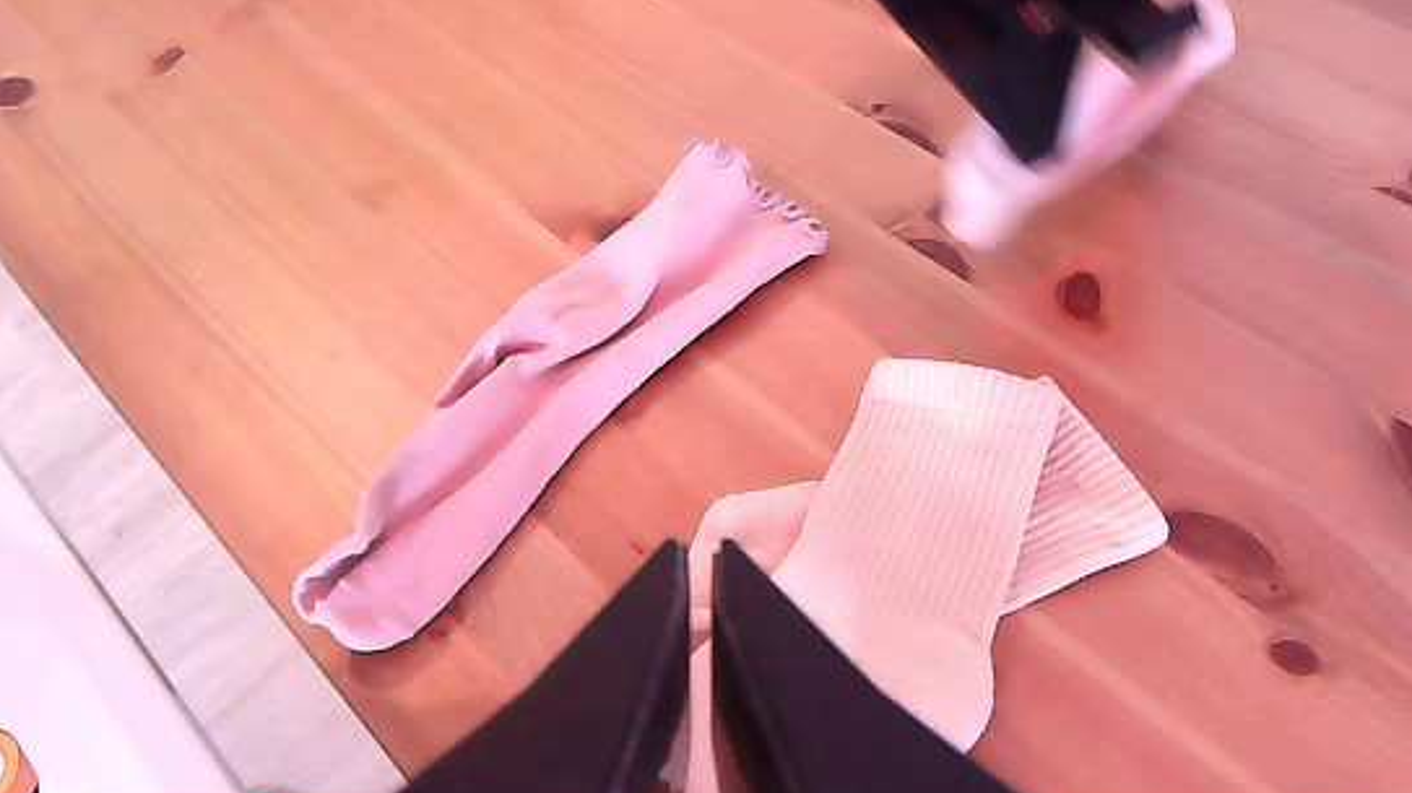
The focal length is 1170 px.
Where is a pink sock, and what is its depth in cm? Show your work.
Location: (578, 344)
Opposite edges: (308, 617), (760, 190)
Span in pixels = √((760 - 308)² + (617 - 190)²) = 622 px
Real span ≈ 24.1 cm
Depth = focal length × real span / span in pixels = 1170 × 24.1 / 622 = 45.3 cm
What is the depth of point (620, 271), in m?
0.486
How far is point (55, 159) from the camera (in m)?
0.582
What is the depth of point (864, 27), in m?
0.565
